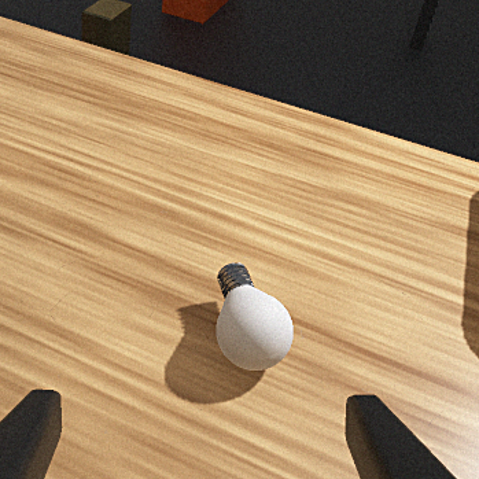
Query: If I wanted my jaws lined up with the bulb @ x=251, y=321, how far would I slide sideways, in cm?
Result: 2 centimetres right
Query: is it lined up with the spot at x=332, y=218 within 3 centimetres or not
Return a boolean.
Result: false
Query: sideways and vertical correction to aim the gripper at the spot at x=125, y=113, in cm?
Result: 5 centimetres left and 5 centimetres up
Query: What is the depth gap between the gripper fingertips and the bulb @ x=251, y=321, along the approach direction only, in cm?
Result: 9 centimetres
